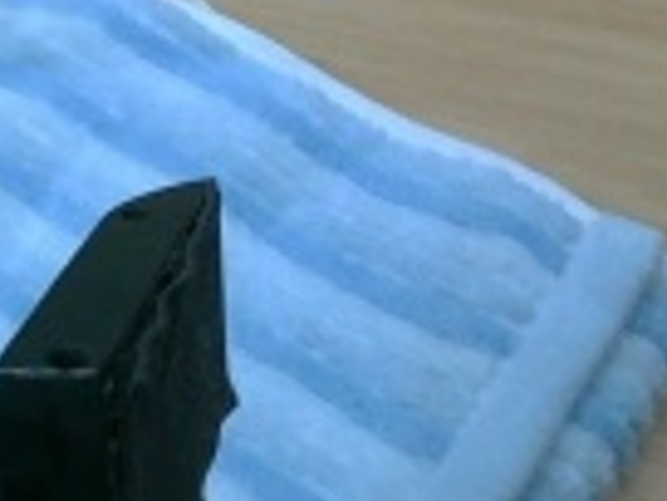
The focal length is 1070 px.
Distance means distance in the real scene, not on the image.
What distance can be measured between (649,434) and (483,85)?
8.2 cm

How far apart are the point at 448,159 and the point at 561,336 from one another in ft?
0.134

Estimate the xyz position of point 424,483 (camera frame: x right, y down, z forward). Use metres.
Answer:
(0.013, 0.033, 0.154)

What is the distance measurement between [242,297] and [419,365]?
0.108ft

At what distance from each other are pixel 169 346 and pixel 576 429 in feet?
0.292

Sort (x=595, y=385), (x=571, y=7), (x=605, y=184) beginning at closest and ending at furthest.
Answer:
1. (x=595, y=385)
2. (x=605, y=184)
3. (x=571, y=7)

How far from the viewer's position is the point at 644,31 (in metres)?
0.223

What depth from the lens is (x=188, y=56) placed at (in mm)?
202

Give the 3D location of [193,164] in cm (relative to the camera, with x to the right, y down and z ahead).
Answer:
(-2.5, -1.6, 19.2)

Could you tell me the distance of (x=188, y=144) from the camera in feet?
0.638

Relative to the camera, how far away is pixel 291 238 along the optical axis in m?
0.185

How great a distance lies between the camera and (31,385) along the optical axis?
2.80 inches

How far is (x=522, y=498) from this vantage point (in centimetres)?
15.0

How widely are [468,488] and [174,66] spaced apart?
0.323 ft

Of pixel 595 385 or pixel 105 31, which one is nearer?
pixel 595 385

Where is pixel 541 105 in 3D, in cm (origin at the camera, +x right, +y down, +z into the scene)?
(4.3, -3.0, 21.4)

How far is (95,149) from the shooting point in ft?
0.644

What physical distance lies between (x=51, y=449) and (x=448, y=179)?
0.119 m

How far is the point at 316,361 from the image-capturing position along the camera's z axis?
0.172m

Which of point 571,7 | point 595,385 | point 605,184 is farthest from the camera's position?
point 571,7

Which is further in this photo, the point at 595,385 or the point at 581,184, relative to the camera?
the point at 581,184

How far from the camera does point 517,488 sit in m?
0.149
